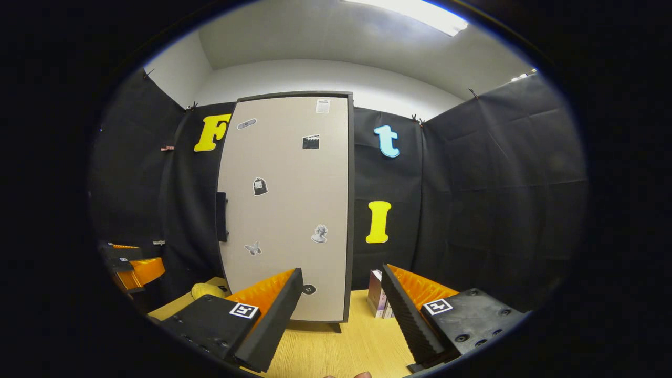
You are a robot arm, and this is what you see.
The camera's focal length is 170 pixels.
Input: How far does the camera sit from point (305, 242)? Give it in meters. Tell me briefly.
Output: Seen from the camera, point (305, 242) lies at a depth of 0.380m.
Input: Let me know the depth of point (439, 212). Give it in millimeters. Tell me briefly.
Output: Point (439, 212) lies at roughly 935mm from the camera.
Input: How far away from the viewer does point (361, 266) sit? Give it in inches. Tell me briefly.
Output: The camera is separated from point (361, 266) by 39.8in.
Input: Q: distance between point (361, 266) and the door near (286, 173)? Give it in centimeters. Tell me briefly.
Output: distance from point (361, 266) to the door near (286, 173) is roughly 90.8cm
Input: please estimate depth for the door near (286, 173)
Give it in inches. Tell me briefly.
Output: The z-distance from the camera to the door near (286, 173) is 15.4in.
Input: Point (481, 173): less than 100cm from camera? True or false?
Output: true
